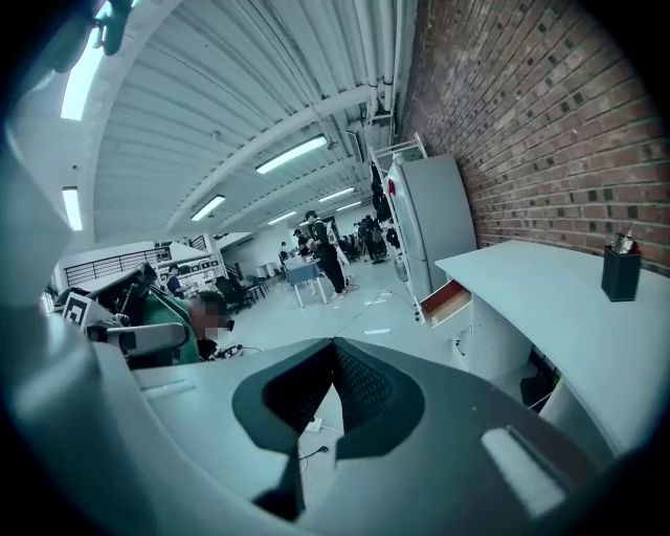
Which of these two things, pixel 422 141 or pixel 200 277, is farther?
pixel 200 277

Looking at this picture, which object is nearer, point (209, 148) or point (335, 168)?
point (209, 148)

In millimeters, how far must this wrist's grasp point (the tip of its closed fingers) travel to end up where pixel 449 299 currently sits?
1065

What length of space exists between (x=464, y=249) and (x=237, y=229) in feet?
17.292

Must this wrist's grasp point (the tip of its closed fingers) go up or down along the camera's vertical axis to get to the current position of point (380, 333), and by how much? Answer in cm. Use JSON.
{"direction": "down", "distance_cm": 69.0}

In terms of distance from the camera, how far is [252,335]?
2245mm

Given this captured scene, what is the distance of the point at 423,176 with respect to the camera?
108.4 cm

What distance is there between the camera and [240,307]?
4.090 metres

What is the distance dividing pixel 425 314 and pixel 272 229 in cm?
440.3

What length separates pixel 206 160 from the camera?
1827mm

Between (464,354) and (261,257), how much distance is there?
16.135 ft

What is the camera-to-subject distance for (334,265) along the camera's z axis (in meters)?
2.802

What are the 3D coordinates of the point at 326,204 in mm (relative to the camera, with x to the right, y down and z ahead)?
(-271, -1743, 4675)

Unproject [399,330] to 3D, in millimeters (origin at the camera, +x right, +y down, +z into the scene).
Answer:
(652, 699, 1456)

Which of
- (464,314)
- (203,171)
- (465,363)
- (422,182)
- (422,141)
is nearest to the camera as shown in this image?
(464,314)

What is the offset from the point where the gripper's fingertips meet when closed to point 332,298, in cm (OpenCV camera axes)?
(-4.1, 65.3, 280.1)

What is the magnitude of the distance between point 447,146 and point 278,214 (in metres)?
4.142

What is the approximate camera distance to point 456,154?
1004 millimetres

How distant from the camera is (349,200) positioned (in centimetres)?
466.0

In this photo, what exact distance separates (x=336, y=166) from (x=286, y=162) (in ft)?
4.099

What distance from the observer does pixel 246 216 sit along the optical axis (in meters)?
4.274

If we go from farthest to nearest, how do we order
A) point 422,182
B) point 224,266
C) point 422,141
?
point 224,266 > point 422,141 > point 422,182

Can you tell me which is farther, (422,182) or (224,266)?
(224,266)

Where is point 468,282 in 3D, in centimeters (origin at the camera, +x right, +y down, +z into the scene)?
(53.0, 8.3, 51.3)

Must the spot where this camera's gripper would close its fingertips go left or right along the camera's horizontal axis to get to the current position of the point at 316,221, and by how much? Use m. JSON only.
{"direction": "left", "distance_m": 0.317}

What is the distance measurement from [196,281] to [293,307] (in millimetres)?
3091

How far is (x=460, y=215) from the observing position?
1.074 meters
